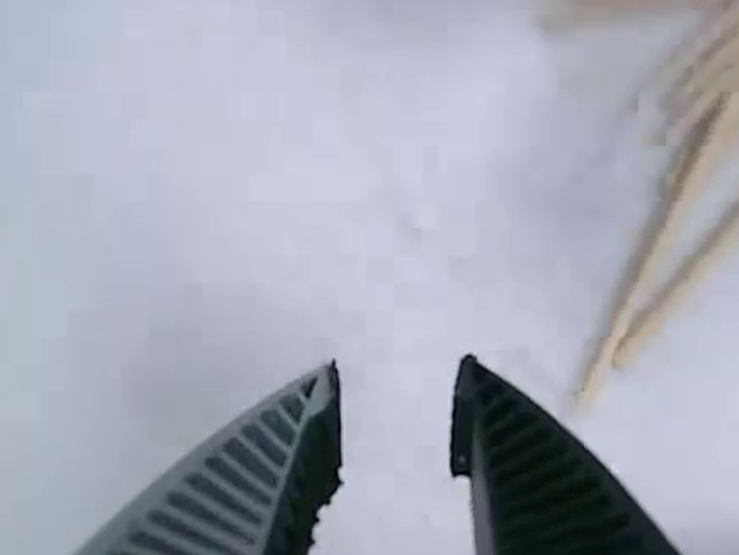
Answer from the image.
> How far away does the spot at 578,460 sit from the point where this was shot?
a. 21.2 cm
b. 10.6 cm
b
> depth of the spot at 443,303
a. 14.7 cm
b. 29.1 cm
b
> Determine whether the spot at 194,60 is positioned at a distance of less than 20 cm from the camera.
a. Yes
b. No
b
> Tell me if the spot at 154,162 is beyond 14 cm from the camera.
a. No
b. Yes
b
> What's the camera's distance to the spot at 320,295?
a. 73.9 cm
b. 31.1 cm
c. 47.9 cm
b
